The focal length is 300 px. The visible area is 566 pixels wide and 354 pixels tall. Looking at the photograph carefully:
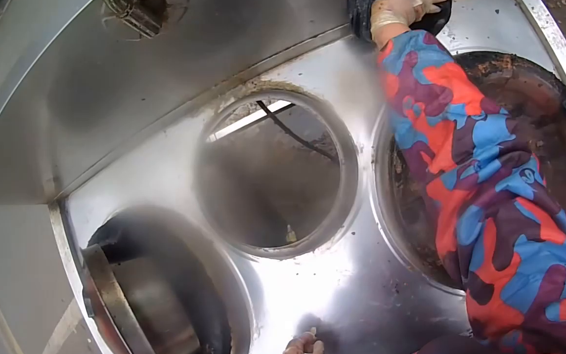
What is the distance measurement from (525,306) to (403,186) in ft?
0.90

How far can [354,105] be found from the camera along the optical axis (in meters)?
0.51

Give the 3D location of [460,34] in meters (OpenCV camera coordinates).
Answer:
(0.327, -0.273, 0.445)

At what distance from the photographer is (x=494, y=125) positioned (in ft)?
0.76

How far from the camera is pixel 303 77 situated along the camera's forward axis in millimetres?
519

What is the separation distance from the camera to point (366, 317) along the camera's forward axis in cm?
48.7

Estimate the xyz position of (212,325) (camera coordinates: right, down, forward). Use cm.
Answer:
(-13.6, 26.4, 48.0)

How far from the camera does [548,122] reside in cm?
36.8

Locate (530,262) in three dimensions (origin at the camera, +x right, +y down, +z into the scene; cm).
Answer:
(16.2, 6.2, 14.4)

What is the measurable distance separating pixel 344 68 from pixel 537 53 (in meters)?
0.41

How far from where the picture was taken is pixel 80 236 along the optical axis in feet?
2.28

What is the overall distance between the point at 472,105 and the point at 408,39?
0.395 feet

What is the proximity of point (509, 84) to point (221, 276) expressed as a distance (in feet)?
1.99

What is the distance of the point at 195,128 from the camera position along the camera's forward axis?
22.26 inches

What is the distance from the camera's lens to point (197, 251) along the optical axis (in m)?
0.53

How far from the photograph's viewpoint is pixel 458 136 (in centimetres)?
25.1
